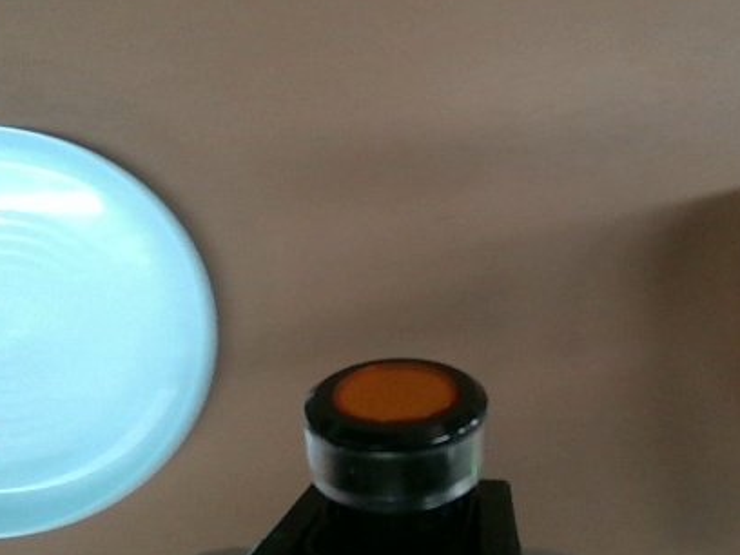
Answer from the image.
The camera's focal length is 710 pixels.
How far into the scene is the switch at (x=396, y=425), counting from the camera in cm?
11.4cm.

How far into the scene is the point at (x=95, y=146), counting from the camera in cm?
34.3cm.

How far into the scene is the blue plate at (x=6, y=334), counting from the camera in cm?
34.0cm.

How far into the scene is the point at (x=728, y=398), counting from the camera in cm?
43.2cm.

How far into the scene is the point at (x=349, y=229), counting from the camera in cm?
37.0cm.

How far into the scene is the point at (x=374, y=80), counting from the camera in cm?
36.3cm.

